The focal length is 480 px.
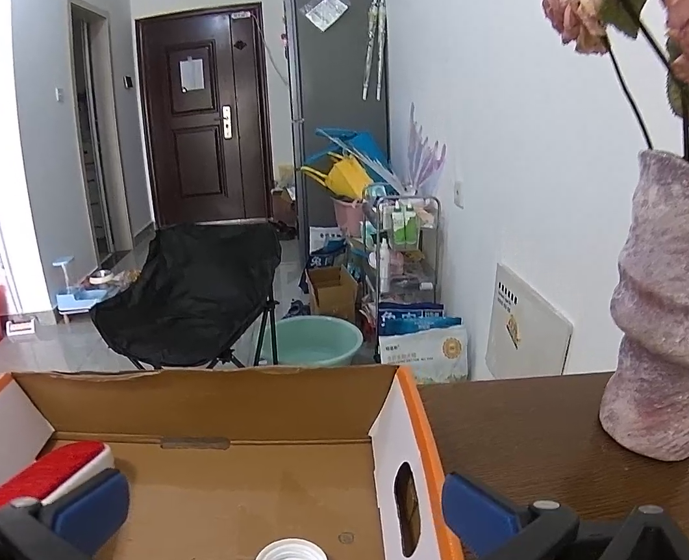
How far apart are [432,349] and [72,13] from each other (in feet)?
10.874

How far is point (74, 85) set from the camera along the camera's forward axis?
2766 millimetres

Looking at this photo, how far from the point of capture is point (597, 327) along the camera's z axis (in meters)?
0.873

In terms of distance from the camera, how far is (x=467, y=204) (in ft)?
5.251

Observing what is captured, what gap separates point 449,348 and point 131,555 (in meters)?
1.401

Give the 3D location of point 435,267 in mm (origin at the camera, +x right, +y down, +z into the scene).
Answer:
(362, -53, 1913)

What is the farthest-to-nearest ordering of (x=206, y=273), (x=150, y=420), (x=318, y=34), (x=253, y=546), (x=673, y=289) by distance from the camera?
(x=318, y=34), (x=206, y=273), (x=150, y=420), (x=673, y=289), (x=253, y=546)

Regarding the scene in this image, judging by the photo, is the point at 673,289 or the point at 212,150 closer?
the point at 673,289

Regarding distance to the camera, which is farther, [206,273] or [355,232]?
[355,232]

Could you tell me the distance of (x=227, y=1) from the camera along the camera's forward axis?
3848 mm

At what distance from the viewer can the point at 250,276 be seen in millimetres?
1513

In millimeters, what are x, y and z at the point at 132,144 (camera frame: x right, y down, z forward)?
(-1838, -1275, 3932)

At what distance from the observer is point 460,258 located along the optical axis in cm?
170.5

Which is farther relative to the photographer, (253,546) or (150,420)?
(150,420)

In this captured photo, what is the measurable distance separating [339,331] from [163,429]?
1.559 metres

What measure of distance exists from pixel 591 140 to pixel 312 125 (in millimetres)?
2099

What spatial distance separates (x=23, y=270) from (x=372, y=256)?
1.916 metres

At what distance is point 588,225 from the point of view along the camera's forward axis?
0.901 m

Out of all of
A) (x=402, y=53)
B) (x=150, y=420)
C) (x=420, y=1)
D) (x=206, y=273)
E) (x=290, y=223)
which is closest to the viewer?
(x=150, y=420)

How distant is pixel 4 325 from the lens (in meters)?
2.327

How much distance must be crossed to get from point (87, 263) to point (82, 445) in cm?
310.0

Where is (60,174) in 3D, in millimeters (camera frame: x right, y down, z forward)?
(-1733, -728, 2604)

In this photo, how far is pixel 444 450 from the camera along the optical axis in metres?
0.360
